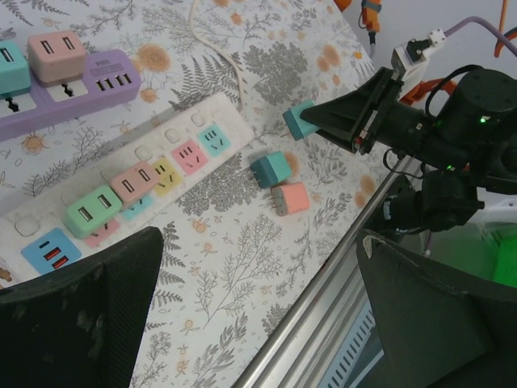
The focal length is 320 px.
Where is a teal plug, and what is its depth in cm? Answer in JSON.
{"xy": [271, 170], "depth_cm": 43.3}
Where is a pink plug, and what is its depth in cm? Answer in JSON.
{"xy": [135, 182], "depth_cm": 28.3}
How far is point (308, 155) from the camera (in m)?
0.52
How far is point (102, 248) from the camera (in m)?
0.30
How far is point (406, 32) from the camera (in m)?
0.69
